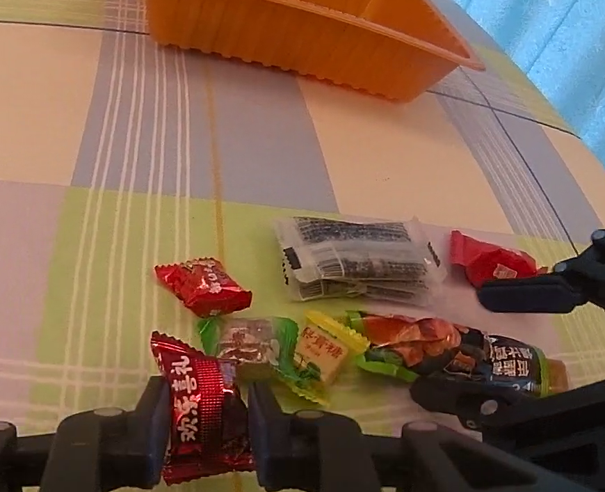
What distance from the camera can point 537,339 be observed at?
0.291 m

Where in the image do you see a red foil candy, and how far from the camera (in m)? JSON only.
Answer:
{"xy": [200, 413], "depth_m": 0.142}

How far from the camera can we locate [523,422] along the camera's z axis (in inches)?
6.46

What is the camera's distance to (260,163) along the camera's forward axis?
0.299 m

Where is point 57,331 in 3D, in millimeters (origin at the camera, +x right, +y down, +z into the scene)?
(-95, 34, 186)

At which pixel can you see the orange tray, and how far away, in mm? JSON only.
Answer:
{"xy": [295, 10], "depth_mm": 319}

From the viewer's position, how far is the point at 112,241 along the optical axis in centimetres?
22.5

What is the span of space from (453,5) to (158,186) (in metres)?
0.673

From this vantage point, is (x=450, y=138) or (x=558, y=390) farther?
(x=450, y=138)

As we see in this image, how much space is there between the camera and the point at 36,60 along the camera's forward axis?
29.3 centimetres

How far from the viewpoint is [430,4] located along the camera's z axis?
17.17 inches

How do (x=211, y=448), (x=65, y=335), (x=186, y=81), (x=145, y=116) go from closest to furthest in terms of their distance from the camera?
(x=211, y=448) < (x=65, y=335) < (x=145, y=116) < (x=186, y=81)

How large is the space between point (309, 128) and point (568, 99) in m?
0.854

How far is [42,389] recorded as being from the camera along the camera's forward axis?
0.169 m

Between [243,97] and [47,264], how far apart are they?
186mm

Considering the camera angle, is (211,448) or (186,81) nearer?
(211,448)

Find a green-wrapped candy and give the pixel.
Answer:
[253, 353]

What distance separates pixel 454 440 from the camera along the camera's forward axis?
0.090 metres

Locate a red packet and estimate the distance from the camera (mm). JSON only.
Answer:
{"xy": [490, 259], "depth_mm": 284}

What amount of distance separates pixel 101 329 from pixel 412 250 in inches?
6.18

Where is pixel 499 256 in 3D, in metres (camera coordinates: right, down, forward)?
(0.114, 0.005, 0.284)

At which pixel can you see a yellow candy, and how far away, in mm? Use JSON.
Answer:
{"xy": [327, 353], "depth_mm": 212}
